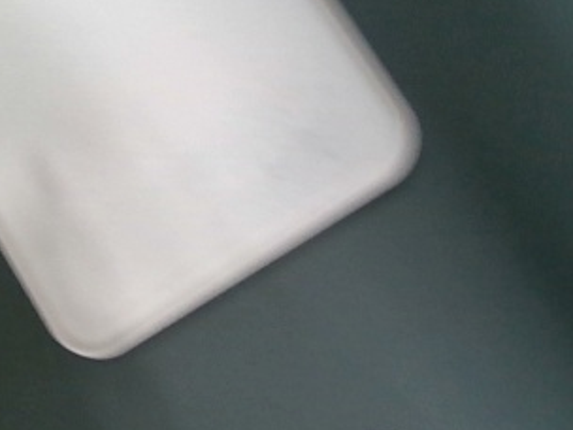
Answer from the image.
Operator: How far is point (x=55, y=312) from where the picture was taken in millimetres?
Robot: approx. 487 millimetres
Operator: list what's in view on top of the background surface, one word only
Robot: slab
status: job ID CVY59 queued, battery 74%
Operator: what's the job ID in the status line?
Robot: CVY59
Operator: What distance separates the point at (x=134, y=57) from the camera in millimetres?
Robot: approx. 489 millimetres
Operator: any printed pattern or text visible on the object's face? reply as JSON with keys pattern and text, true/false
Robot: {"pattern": false, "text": false}
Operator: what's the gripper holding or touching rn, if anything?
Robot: no gripper visible, can't tell
